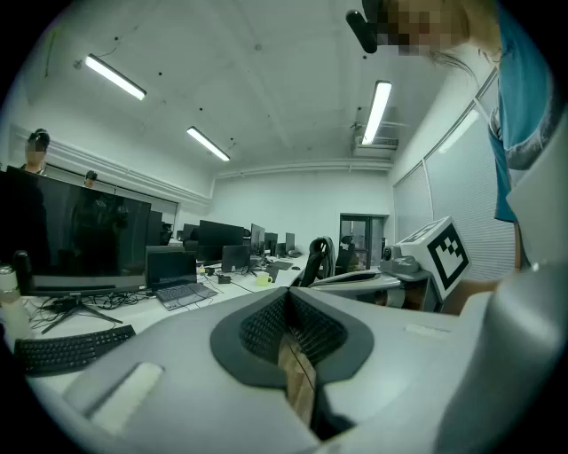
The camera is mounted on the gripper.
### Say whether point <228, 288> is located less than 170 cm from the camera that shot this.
yep

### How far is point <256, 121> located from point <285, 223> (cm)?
240

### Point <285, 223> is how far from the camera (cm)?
325

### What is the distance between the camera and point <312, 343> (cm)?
7

